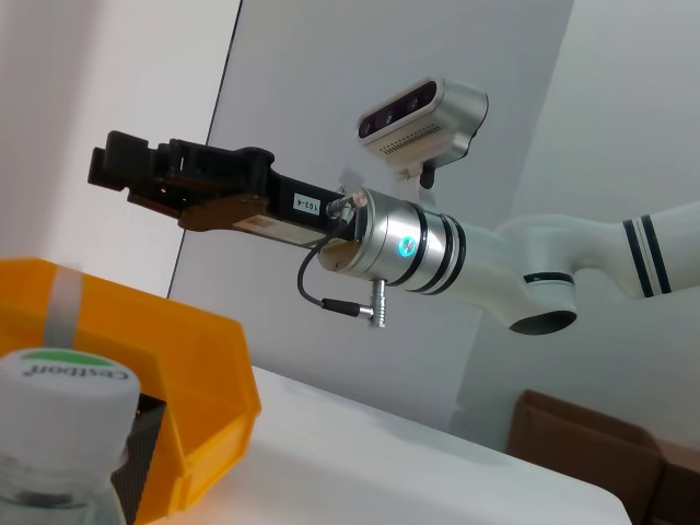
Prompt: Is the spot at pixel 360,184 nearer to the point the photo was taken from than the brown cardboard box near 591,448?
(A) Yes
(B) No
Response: A

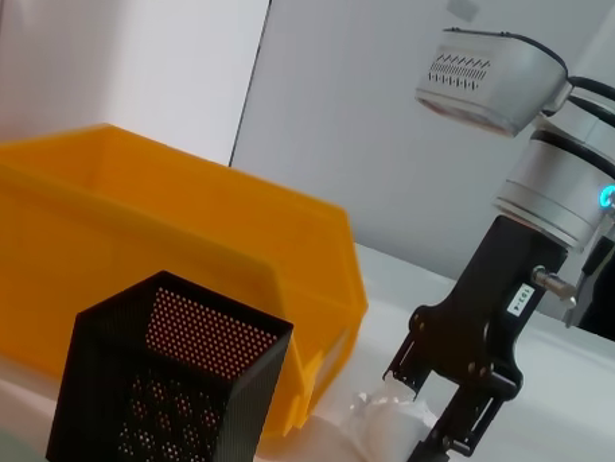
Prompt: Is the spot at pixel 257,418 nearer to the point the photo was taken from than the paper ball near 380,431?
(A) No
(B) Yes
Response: B

